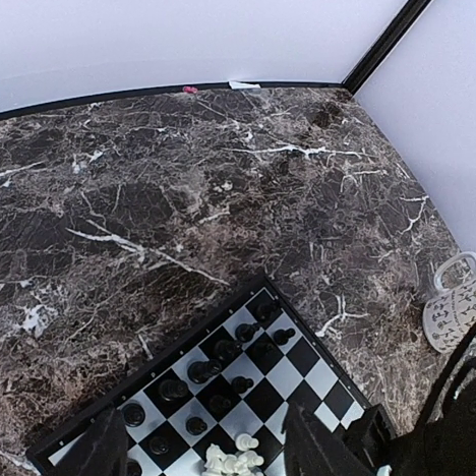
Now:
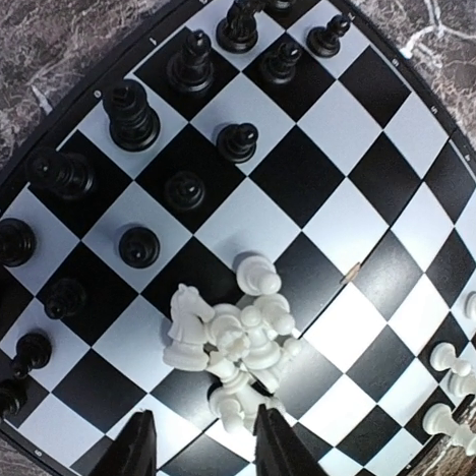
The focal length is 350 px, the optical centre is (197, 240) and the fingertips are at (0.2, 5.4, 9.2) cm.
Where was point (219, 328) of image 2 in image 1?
[229, 463]
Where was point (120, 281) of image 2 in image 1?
[183, 440]
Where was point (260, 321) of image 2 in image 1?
[247, 461]
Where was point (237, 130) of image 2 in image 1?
[240, 380]
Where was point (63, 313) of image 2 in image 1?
[154, 452]
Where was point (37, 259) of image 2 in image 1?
[143, 425]
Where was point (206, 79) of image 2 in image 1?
[231, 355]
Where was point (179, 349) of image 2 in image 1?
[211, 471]
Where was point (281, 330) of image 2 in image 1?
[257, 463]
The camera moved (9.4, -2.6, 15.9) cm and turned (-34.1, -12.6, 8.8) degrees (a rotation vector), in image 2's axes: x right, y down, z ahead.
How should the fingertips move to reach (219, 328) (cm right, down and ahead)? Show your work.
In image 1: (229, 463)
Lens distortion: too large to triangulate
Estimated depth ≈ 13.2 cm
Right of the camera = (x - centre x) × depth / focal length = (219 - 197) × 13.2 / 350 = 0.8 cm
Down from the camera = (y - centre y) × depth / focal length = (328 - 240) × 13.2 / 350 = 3.3 cm
Offset = (right, down, depth) - fingertips = (0.8, 3.3, 13.2) - (0.2, 5.4, 9.2) = (0.6, -2.1, 4.0) cm
Between the fingers? no
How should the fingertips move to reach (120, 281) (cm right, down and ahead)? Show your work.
In image 1: (183, 440)
Lens distortion: significant, but it mostly cancels in the depth
Without the rotation = (183, 440) rotated by (34.1, 12.6, -8.8) degrees = (272, 209)
Parallax in x = 272 - 120 = 152 px
Pixels from centre = 272 - 197 = 75 px
Depth = (focal length × move right - pixels from centre × move ahead) / parallax = (350 × 9.4 - 75 × 15.9) / 152 = (3290 - 1192.5) / 152 = 2097.5 / 152 = 13.8 cm
Right of the camera = (x - centre x) × depth / focal length = (120 - 197) × 13.8 / 350 = -3.0 cm
Down from the camera = (y - centre y) × depth / focal length = (281 - 240) × 13.8 / 350 = 1.6 cm
Offset = (right, down, depth) - fingertips = (-3.0, 1.6, 13.8) - (0.2, 5.4, 9.2) = (-3.2, -3.8, 4.6) cm
Between the fingers? no
